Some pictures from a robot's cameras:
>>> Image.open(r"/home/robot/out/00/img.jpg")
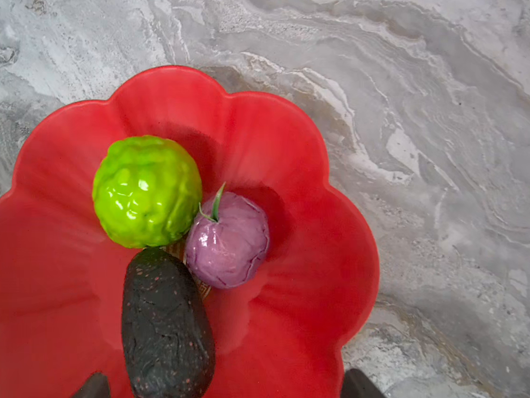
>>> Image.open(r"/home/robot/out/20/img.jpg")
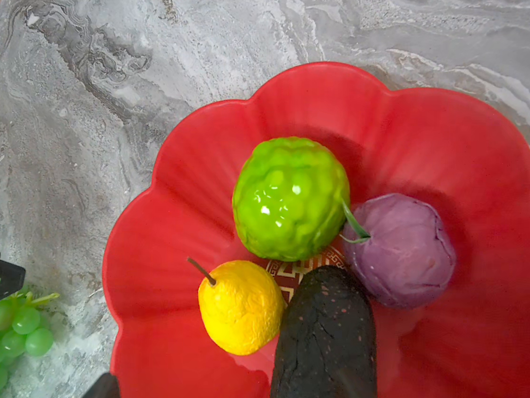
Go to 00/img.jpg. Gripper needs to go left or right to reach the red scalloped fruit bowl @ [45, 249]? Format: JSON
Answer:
{"value": "left"}
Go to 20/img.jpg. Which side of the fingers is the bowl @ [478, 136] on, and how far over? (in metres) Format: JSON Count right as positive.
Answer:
{"right_m": 0.139}
